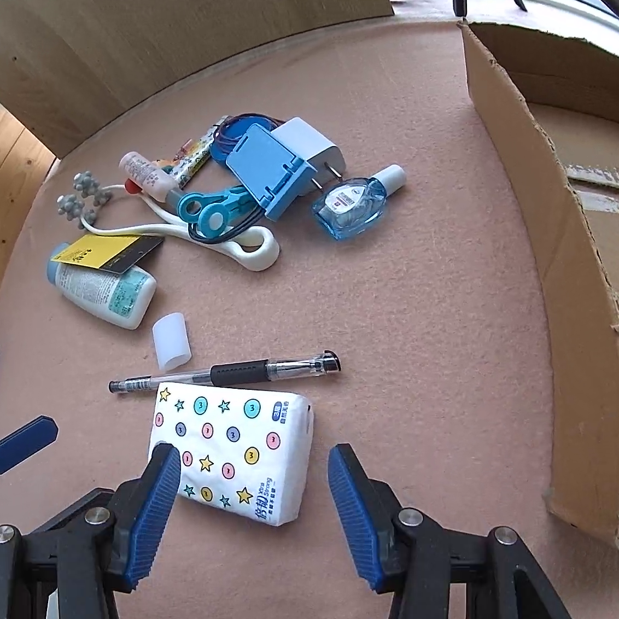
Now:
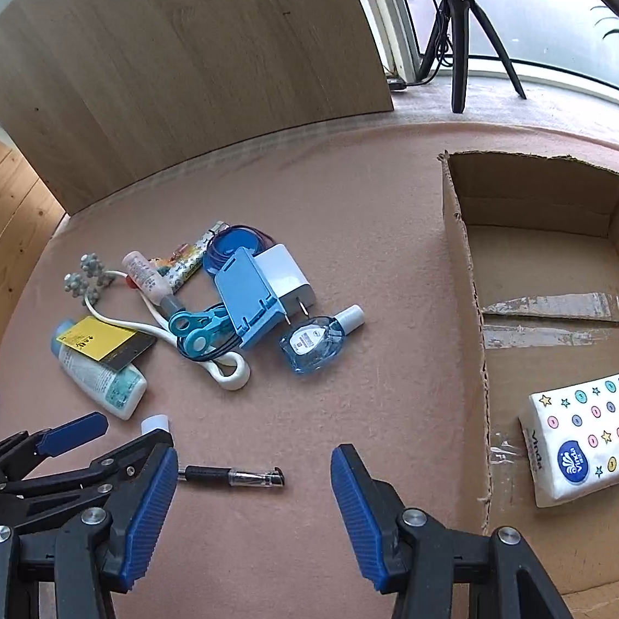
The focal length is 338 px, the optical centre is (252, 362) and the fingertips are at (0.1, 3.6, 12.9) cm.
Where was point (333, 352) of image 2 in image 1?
[376, 213]
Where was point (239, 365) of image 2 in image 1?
[266, 239]
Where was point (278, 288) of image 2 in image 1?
[302, 151]
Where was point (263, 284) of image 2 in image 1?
[284, 148]
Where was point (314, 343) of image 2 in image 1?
[354, 201]
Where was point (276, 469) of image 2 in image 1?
[327, 352]
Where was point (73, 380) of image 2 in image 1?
[72, 301]
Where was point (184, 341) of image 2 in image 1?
[196, 222]
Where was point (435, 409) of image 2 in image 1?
[505, 270]
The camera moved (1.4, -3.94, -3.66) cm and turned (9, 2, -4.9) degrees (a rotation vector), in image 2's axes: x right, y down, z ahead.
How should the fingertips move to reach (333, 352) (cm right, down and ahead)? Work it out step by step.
Match in image 1: (376, 213)
Lens distortion: too large to triangulate
Depth ~ 19.7 cm
Right of the camera ~ 4.9 cm
Down from the camera ~ -0.6 cm
Offset = (right, down, depth) - fingertips = (4.9, -0.6, 19.7) - (0.1, 3.6, 12.9) = (4.8, -4.2, 6.8) cm
Is that point where the fingertips would close? no
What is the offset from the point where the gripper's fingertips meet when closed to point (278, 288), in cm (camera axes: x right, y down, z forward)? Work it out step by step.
Match in image 1: (302, 151)
Lens distortion: too large to triangulate
Depth ~ 21.3 cm
Right of the camera = (x - centre x) * depth / focal length = (278 - 252) * 21.3 / 338 = 1.6 cm
Down from the camera = (y - centre y) * depth / focal length = (288 - 362) * 21.3 / 338 = -4.7 cm
Offset = (right, down, depth) - fingertips = (1.6, -4.7, 21.3) - (0.1, 3.6, 12.9) = (1.5, -8.3, 8.4) cm
Is that point where the fingertips would close? no
